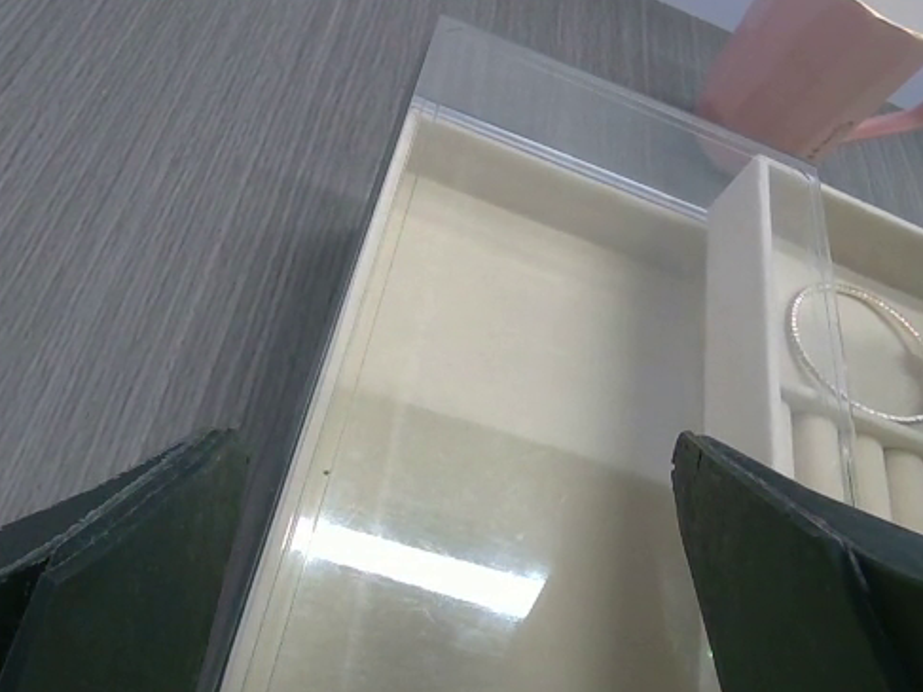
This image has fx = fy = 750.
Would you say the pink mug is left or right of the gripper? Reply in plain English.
With the gripper as reference, the pink mug sits to the right.

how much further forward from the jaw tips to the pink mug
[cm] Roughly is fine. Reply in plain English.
In the pointing direction, the distance still to close between the jaws and the pink mug is 23 centimeters.

